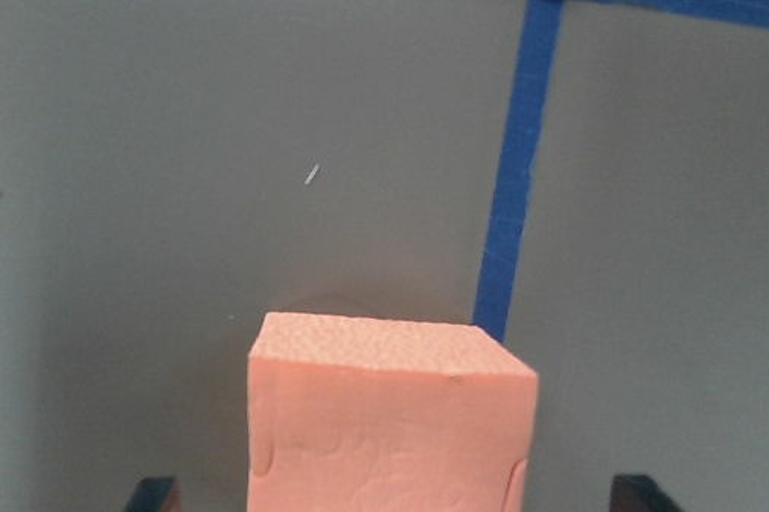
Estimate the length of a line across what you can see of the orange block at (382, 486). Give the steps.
Physical span ≈ 5.5 cm
Edge pixels: (250, 478), (521, 495)
Span in the image = √((521 - 250)² + (495 - 478)²) = 272 px
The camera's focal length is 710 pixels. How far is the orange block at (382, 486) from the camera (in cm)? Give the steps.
Distance = focal length × physical span / span in the image = 710 × 5.5 / 272 = 14.4 cm
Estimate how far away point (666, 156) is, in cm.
19.6
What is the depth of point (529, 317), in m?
0.202
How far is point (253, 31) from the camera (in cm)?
18.8
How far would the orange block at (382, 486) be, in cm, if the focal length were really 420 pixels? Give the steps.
Distance = focal length × physical span / span in the image = 420 × 5.5 / 272 = 8.5 cm
